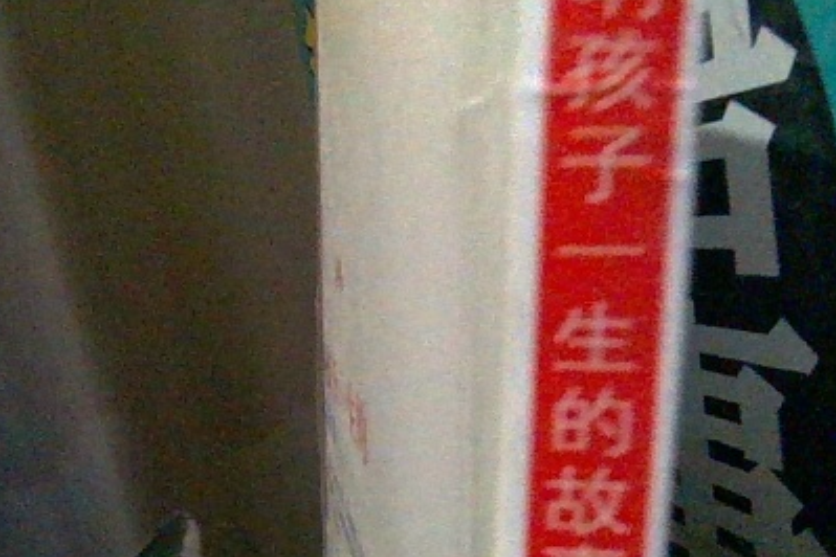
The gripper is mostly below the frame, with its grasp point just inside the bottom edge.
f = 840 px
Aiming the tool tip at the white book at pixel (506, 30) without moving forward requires 0.7 cm to the right and 6.0 cm up.
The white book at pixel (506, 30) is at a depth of 6.5 cm.
